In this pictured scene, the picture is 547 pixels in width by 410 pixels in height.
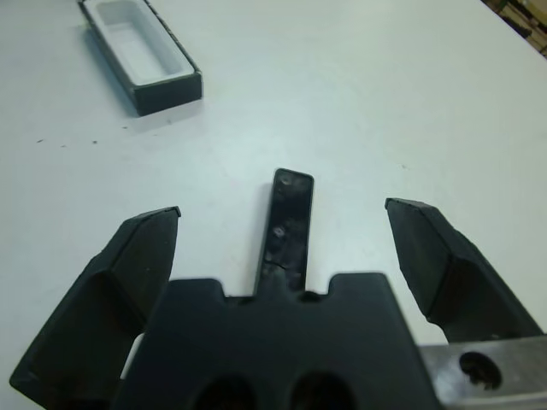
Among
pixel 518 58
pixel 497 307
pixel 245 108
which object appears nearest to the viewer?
pixel 497 307

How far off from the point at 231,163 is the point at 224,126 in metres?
0.03

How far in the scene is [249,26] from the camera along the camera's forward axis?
0.24 meters

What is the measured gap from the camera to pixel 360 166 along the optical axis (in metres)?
0.20

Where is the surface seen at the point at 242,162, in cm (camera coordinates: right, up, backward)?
(-2.9, 4.0, -18.1)

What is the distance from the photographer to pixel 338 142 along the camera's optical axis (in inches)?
8.20

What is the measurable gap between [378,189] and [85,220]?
0.643 ft

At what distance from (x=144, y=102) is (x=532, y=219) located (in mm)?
331

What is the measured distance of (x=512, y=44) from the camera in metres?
0.36

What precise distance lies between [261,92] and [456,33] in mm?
310

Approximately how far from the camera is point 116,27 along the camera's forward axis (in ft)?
0.66

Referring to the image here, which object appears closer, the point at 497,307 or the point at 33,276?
the point at 497,307

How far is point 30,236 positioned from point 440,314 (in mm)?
196

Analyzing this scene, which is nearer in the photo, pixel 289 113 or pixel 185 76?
pixel 185 76

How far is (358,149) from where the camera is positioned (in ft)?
0.69

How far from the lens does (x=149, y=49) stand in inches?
7.73

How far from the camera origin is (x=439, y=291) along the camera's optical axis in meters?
0.08

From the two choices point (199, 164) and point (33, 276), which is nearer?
point (33, 276)

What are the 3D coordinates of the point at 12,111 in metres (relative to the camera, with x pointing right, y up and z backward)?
(-0.177, 0.071, -0.158)

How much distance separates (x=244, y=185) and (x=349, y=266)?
89mm

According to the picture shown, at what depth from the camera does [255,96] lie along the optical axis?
0.682ft

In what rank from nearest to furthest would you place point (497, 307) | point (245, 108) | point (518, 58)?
1. point (497, 307)
2. point (245, 108)
3. point (518, 58)

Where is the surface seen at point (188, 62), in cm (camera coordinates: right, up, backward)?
(-6.6, 11.0, -17.7)
